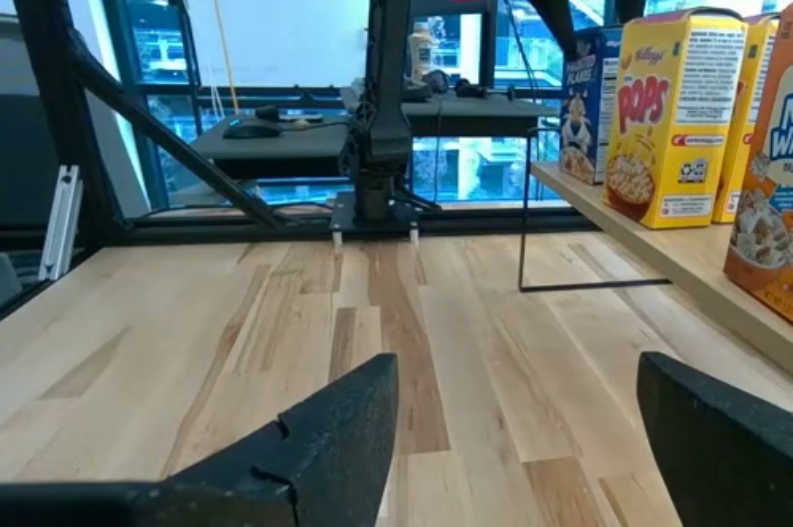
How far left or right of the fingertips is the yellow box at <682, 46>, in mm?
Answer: right: 103 millimetres
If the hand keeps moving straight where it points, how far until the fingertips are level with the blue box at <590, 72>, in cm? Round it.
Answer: 37 centimetres
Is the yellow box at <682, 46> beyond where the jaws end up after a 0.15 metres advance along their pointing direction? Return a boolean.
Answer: true
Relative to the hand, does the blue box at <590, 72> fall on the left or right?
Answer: right
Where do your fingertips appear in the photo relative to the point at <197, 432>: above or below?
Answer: above
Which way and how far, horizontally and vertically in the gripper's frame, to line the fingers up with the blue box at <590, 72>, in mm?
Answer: right: 86 millimetres, up: 71 millimetres
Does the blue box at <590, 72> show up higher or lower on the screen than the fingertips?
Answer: higher
